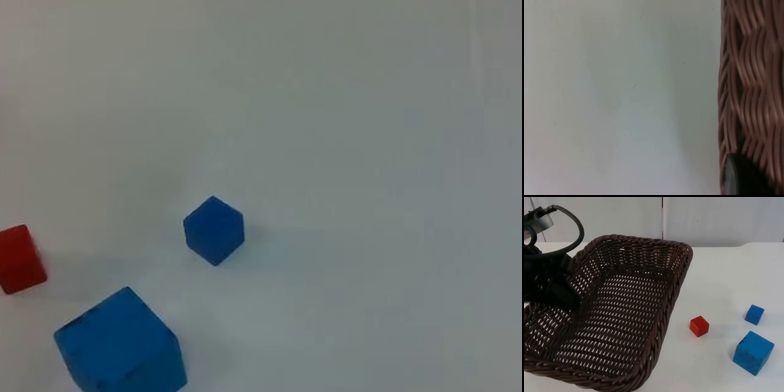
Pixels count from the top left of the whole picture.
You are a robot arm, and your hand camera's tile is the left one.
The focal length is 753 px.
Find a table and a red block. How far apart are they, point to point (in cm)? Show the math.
Table: pixel (428, 114), depth ≈ 59.4 cm
Red block: pixel (15, 259), depth ≈ 47.5 cm
Offset across the image ≈ 30.6 cm
Depth offset = 59.4 − 47.5 = 11.9 cm
Distance = √(offset across the image² + depth offset²) = √(30.6² + 11.9²) = 32.8 cm
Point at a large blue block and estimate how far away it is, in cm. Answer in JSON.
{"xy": [120, 357], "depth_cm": 40.0}
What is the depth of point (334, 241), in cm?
51.2
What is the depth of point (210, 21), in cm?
68.9
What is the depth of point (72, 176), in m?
0.562
